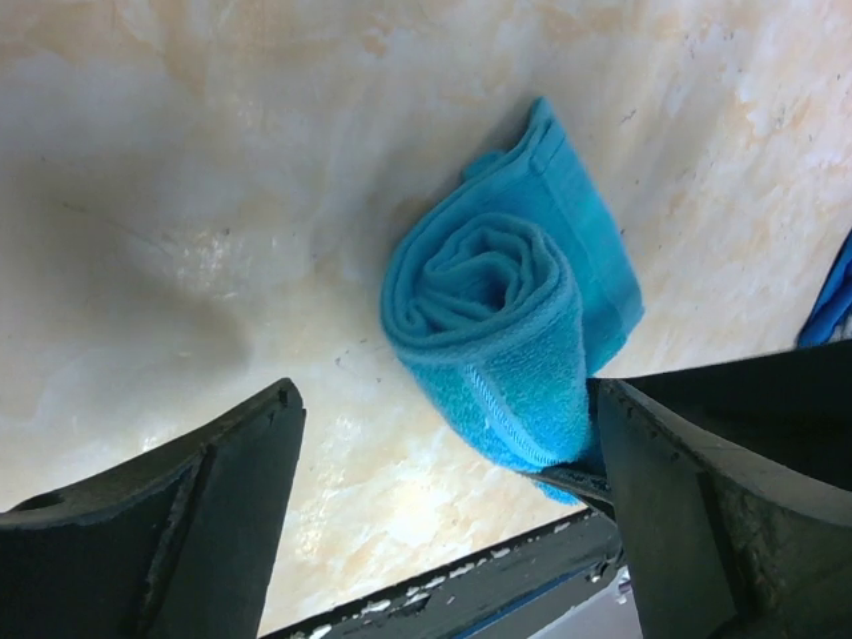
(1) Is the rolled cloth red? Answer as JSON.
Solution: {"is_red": false, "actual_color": "turquoise blue"}
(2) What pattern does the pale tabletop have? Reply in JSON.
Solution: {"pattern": "mottled, marble-like, with tan patches"}
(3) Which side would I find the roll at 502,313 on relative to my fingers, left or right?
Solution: right
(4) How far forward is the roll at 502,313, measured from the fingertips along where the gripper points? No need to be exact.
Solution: 2 cm
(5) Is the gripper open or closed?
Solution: The gripper is open.
